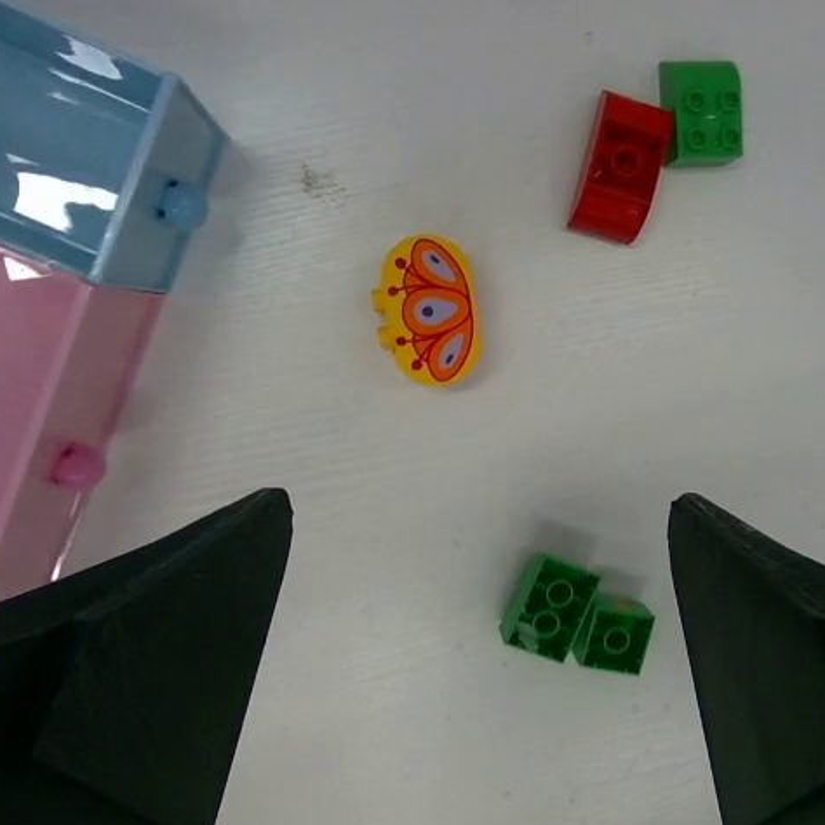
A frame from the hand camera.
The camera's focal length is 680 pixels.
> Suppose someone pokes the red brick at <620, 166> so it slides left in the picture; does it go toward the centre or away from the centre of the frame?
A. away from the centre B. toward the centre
B.
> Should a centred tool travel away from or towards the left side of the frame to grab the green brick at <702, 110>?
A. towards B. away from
B.
